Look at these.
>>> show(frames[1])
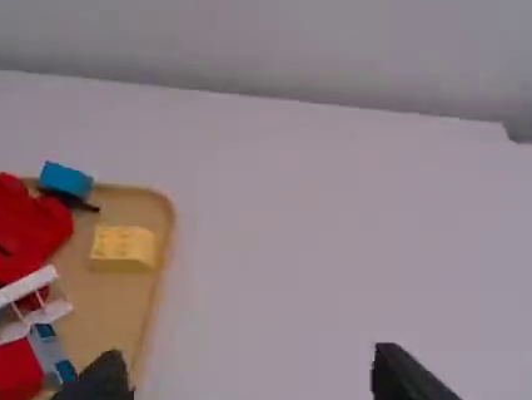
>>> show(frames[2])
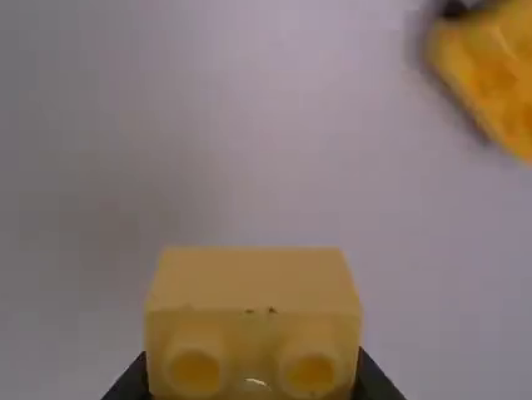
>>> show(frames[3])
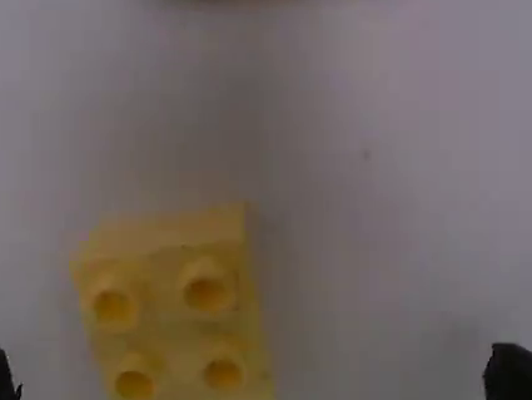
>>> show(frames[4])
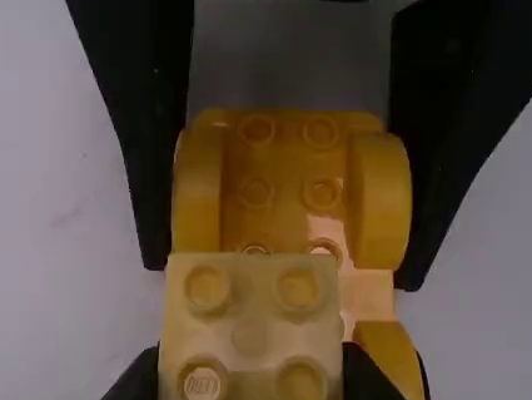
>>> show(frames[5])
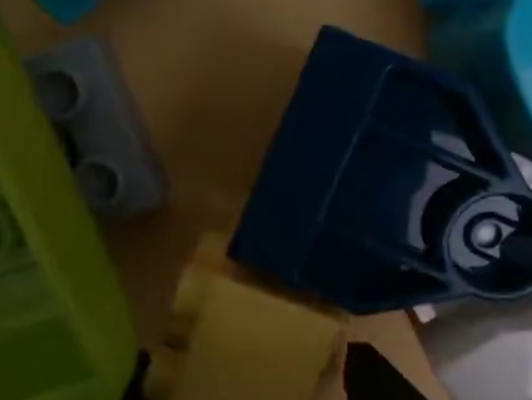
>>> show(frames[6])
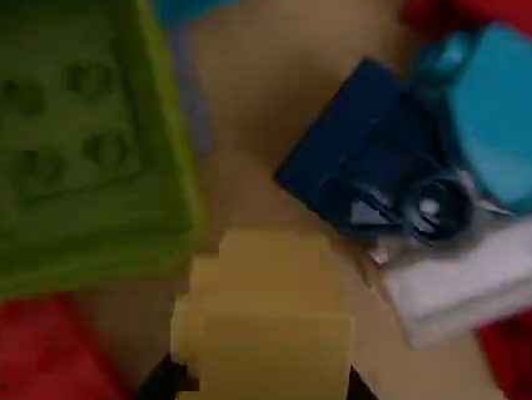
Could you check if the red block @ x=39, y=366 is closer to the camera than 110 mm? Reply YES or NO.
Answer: NO
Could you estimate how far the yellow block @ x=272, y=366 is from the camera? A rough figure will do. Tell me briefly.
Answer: 62 mm from the camera.
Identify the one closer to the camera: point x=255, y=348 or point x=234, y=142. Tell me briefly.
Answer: Point x=255, y=348, I think.
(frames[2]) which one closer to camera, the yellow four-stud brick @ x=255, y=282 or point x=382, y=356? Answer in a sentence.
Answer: The closer one is the yellow four-stud brick @ x=255, y=282.
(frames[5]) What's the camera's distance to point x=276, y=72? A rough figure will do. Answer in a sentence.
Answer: I'd estimate 96 mm.
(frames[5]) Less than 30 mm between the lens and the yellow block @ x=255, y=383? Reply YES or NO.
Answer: NO
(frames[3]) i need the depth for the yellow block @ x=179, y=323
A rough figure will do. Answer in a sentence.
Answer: It's 87 mm away.
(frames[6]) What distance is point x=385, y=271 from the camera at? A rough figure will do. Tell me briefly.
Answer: Around 110 mm.
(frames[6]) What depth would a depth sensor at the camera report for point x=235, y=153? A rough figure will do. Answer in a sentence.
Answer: The camera is 145 mm from point x=235, y=153.
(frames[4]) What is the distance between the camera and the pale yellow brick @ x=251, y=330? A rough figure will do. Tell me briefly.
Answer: 86 mm from the camera.
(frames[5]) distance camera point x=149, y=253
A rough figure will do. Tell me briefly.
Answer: Roughly 107 mm from the viewpoint.
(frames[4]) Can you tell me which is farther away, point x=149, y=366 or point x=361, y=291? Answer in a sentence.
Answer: Point x=361, y=291 is more distant.
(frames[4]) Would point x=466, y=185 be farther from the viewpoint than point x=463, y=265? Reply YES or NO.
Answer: NO
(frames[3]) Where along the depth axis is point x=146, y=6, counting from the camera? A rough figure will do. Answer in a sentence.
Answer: It's roughly 89 mm from the lens.
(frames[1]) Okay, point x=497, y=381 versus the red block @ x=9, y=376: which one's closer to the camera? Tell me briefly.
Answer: Going with the red block @ x=9, y=376.
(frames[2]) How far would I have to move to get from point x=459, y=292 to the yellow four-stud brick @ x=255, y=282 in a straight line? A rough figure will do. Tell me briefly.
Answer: Approximately 146 mm.
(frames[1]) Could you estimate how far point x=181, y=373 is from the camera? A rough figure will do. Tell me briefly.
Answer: Around 333 mm.
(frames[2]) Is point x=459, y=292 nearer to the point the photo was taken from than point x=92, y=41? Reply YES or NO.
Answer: NO
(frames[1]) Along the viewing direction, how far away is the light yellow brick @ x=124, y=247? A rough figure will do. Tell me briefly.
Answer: 373 mm or so.
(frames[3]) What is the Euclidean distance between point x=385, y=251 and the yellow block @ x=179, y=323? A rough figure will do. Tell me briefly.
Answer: Estimated: 47 mm.
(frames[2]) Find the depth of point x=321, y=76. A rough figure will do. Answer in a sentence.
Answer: That's 157 mm.
